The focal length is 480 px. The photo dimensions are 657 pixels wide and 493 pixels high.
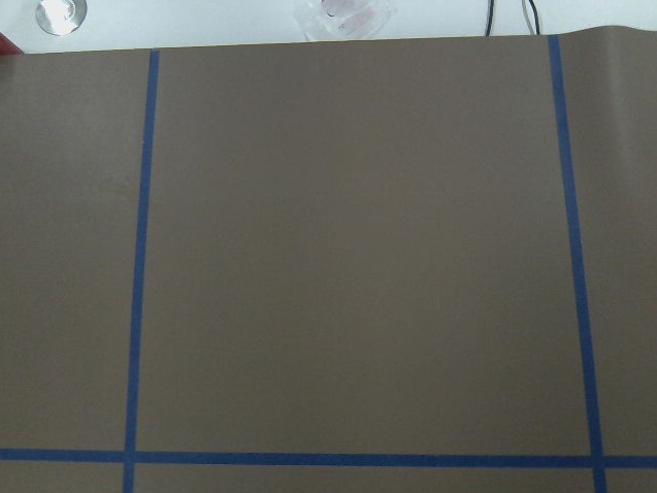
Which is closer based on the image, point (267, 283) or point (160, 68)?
point (267, 283)

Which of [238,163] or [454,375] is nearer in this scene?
[454,375]

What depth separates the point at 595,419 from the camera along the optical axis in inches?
15.70

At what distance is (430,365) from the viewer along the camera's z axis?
415mm

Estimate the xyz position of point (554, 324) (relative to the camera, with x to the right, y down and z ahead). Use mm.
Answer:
(196, 68, 416)

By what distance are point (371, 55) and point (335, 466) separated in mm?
383

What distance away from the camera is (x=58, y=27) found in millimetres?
633

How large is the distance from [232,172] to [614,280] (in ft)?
1.180

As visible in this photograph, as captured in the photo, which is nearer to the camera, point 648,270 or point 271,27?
point 648,270

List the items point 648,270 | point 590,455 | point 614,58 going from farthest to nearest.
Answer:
point 614,58 > point 648,270 > point 590,455

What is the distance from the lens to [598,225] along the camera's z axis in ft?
1.411

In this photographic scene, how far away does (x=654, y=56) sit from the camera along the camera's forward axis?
45.6 centimetres

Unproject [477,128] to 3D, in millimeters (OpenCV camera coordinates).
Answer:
(140, -111, 452)

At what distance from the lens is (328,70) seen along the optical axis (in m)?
0.472

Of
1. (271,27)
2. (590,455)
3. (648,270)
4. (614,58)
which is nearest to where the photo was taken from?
(590,455)

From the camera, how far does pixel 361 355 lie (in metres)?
0.420

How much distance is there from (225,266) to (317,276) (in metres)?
0.086

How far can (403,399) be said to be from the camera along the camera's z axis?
0.411 metres

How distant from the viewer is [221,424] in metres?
0.415

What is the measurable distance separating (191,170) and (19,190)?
0.173 meters

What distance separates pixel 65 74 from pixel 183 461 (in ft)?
1.299

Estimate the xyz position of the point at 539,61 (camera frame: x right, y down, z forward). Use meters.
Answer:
(0.203, -0.178, 0.461)

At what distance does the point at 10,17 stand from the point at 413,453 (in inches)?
28.90
